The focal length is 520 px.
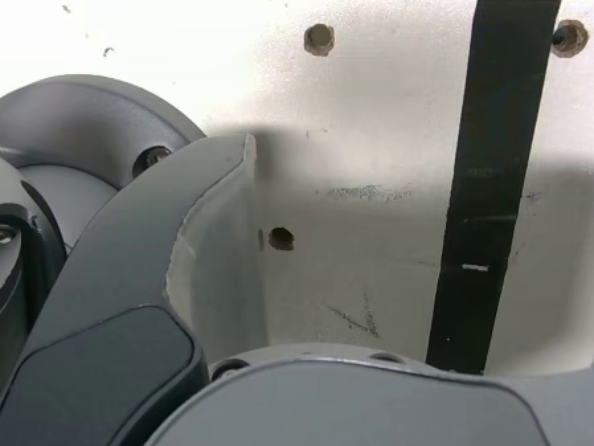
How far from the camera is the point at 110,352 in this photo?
0.07 meters

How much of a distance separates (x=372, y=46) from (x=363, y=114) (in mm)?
20

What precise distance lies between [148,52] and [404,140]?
0.268 feet

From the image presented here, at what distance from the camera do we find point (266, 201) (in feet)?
0.56

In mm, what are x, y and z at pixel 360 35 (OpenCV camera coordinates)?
(18, -52, 142)

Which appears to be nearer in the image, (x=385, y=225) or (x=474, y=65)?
(x=474, y=65)

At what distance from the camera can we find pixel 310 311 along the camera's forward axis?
7.49 inches

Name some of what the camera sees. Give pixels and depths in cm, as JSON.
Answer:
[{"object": "straight black strip", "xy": [492, 189], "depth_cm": 15.9}]

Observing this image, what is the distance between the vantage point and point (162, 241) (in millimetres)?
84

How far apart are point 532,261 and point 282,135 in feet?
0.29

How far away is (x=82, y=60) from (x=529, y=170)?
0.14 meters

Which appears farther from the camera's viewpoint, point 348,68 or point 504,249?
point 504,249

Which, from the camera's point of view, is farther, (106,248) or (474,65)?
(474,65)

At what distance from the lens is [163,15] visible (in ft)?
0.48

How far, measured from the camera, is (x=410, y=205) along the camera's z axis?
165 millimetres

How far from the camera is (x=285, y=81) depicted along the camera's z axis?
15.1 cm

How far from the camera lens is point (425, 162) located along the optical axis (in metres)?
0.16

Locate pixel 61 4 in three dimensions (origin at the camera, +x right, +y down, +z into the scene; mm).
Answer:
(-72, -67, 147)
